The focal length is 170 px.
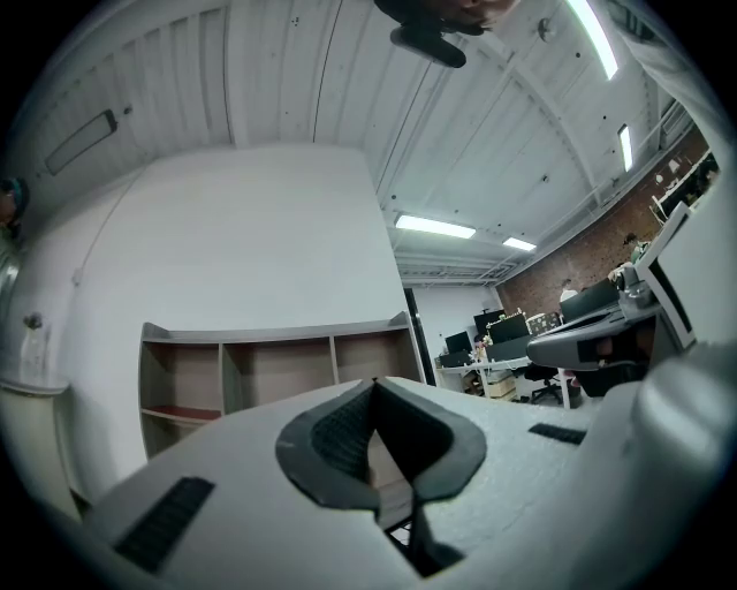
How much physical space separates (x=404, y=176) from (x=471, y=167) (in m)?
0.811

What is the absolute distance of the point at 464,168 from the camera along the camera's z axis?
1.583 metres

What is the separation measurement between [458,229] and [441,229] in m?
0.263

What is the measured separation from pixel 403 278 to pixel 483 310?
104.29 inches

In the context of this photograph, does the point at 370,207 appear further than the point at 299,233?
Yes

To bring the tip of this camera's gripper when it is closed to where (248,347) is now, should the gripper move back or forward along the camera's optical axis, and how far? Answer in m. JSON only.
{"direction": "forward", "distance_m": 0.343}

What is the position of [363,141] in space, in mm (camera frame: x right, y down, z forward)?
(-60, -1353, 1247)

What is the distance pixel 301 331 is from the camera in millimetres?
564

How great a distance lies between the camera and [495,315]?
3.863m

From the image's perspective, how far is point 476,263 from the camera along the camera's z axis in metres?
3.579

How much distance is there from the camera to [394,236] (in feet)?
8.124

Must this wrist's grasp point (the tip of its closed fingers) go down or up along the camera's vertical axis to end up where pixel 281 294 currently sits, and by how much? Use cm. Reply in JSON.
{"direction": "up", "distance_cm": 5.2}

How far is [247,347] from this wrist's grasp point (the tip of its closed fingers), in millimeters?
531

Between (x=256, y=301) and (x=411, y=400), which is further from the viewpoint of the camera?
(x=256, y=301)

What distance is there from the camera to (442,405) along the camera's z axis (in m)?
0.072

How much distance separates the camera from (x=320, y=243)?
2.426 feet

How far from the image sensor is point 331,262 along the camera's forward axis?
2.356 feet

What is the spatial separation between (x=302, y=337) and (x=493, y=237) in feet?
12.114

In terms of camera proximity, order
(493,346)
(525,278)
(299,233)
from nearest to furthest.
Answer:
(299,233) < (493,346) < (525,278)

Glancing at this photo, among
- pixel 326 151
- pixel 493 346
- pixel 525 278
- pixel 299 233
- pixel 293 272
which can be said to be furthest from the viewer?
pixel 525 278

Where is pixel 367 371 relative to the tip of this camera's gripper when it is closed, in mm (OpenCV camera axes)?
(-16, 218, 469)

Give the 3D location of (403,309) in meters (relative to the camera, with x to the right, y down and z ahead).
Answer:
(0.142, 0.065, 0.725)

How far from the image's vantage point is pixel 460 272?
4074 mm

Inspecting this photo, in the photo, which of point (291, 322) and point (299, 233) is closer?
point (291, 322)

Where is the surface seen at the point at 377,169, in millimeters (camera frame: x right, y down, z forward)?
(71, -1250, 1535)

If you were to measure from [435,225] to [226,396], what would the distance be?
215.2 cm

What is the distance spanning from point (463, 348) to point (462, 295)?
201.1cm
